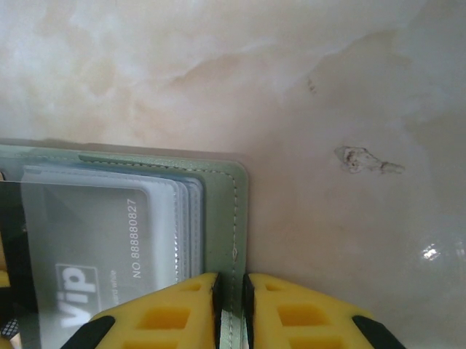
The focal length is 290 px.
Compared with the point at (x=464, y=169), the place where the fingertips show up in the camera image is lower.
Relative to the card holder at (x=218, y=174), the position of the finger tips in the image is lower.
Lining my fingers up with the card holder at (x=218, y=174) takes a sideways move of 0.5 cm to the left.
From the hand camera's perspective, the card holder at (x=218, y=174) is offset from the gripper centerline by 3.6 cm up.
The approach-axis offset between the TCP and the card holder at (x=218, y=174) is 0.8 cm.
